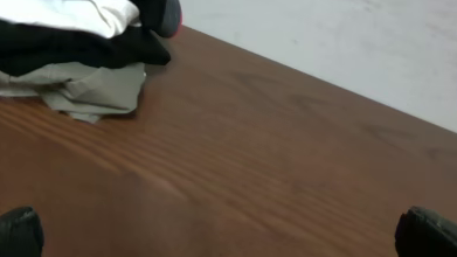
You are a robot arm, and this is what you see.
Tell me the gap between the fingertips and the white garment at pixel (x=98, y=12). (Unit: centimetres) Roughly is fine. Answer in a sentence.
It measures 29 cm.

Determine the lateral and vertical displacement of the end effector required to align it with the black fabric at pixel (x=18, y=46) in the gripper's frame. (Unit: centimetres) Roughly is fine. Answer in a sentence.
It's 17 cm to the left and 3 cm down.

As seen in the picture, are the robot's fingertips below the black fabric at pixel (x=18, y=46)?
Yes.

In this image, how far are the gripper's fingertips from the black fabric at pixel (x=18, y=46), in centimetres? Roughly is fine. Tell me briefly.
28 cm, roughly.

